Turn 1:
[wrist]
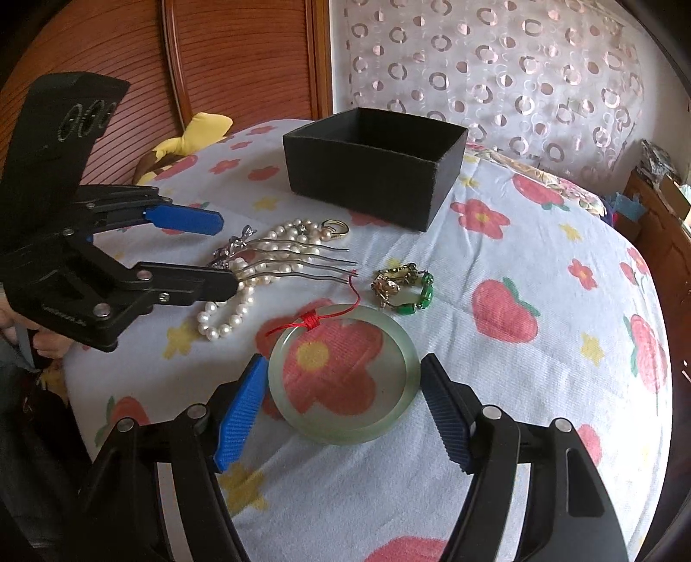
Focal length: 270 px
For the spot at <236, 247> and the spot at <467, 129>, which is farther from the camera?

Ranking the spot at <236, 247> and the spot at <467, 129> by depth, the farther comes out as the spot at <467, 129>.

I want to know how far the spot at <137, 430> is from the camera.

The estimated depth of the spot at <137, 430> from the camera is 6.0 cm.

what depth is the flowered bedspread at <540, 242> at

The estimated depth of the flowered bedspread at <540, 242> from the camera is 18.3 cm.

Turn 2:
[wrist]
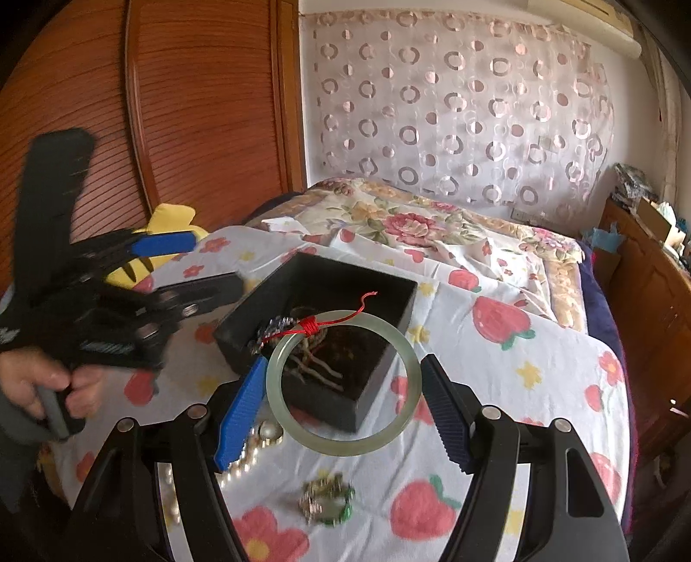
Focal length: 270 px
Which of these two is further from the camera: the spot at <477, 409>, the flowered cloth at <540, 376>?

When the spot at <477, 409> and the flowered cloth at <540, 376> are compared by camera distance, the farther is the flowered cloth at <540, 376>.

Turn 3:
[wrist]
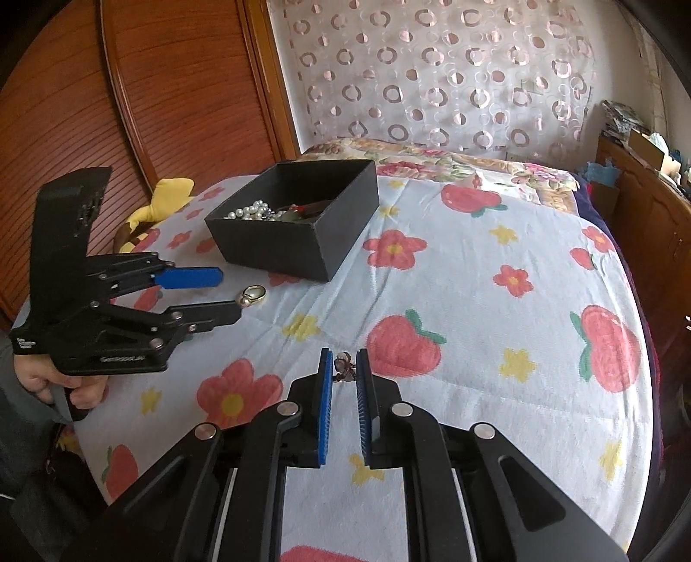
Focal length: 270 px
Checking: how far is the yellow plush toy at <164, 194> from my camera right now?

The distance from the camera to the yellow plush toy at <164, 194> comes out to 58.0 cm.

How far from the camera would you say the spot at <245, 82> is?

The z-distance from the camera to the spot at <245, 82> is 89.1 cm.

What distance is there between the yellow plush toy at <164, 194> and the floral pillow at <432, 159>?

The yellow plush toy at <164, 194> and the floral pillow at <432, 159> are 108.4 cm apart.

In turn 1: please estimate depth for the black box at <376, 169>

The camera is separated from the black box at <376, 169> by 16.6 cm.

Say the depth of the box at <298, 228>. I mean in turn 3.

The box at <298, 228> appears at a camera distance of 18.0 cm.

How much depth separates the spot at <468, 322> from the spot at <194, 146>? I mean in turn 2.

How much farther the spot at <194, 146> is than the spot at <468, 322> from the camera: 47.3 cm.

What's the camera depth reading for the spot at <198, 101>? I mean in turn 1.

The depth of the spot at <198, 101> is 62.0 cm.

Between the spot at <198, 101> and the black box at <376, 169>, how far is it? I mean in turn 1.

The real-world distance between the black box at <376, 169> and the spot at <198, 101> is approximately 87.9 cm.

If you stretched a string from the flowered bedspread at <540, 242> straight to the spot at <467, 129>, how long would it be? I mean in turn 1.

The estimated distance from the spot at <467, 129> to the flowered bedspread at <540, 242> is 12.5 cm.

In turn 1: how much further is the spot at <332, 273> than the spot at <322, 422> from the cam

Relative to the spot at <322, 422>, the spot at <332, 273> is further back by 5.7 cm.

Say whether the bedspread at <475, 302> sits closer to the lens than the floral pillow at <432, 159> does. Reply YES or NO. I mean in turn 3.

YES

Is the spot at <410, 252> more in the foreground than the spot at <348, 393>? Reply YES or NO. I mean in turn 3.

NO

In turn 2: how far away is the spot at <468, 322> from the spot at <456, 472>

In the real scene, the spot at <456, 472> and the spot at <468, 322> are separated by 16.1 cm, point to point.

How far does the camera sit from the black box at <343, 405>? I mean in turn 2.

The distance from the camera to the black box at <343, 405> comes out to 14.8 cm.

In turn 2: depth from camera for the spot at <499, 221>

The spot at <499, 221> appears at a camera distance of 105.4 cm.

